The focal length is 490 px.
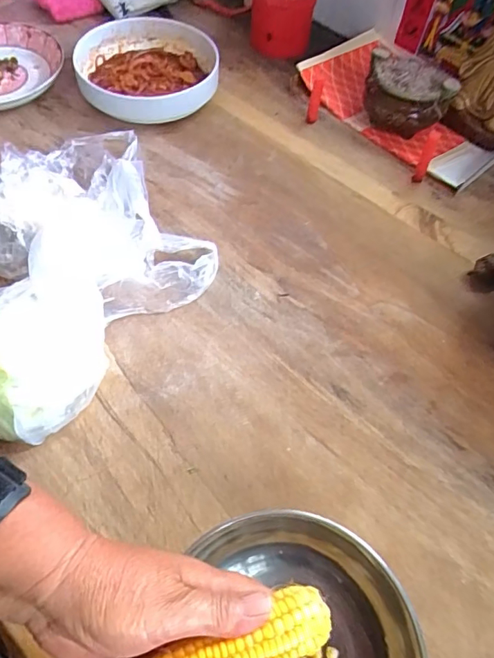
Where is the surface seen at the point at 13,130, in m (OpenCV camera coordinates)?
(-0.328, -0.279, 0.682)

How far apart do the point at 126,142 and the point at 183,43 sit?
23.0 cm

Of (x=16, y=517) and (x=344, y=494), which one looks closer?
(x=16, y=517)

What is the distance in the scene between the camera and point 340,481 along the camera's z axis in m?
0.449

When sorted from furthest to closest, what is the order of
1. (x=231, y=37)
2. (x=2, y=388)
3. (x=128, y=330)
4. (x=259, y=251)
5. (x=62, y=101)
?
(x=231, y=37) → (x=62, y=101) → (x=259, y=251) → (x=128, y=330) → (x=2, y=388)

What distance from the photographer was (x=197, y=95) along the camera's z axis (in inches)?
26.85

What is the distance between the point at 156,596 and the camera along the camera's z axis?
25.7 centimetres

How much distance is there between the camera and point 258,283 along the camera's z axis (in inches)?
21.93

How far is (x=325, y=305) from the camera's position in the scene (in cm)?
54.8

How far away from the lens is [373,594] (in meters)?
0.342

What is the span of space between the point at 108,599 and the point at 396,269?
18.20 inches

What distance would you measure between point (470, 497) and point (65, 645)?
354 mm

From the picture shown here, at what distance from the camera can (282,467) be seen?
1.486 ft

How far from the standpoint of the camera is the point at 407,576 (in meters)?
0.410

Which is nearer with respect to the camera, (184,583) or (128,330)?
(184,583)

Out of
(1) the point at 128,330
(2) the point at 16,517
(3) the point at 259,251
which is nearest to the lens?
(2) the point at 16,517

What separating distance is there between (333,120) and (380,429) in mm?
478

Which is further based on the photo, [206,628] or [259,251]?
[259,251]

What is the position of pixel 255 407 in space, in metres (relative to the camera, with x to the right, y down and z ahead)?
(0.009, 0.078, 0.480)

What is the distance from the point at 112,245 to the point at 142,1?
574mm

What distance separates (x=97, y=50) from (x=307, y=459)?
2.259 feet

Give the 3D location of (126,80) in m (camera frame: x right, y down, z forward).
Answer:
(-0.176, -0.362, 0.707)

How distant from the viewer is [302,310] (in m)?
0.542
